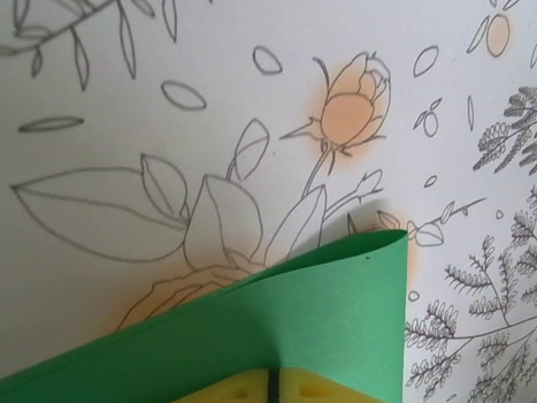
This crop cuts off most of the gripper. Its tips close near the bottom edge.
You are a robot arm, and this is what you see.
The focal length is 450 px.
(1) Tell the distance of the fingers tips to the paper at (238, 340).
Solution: 1.7 centimeters
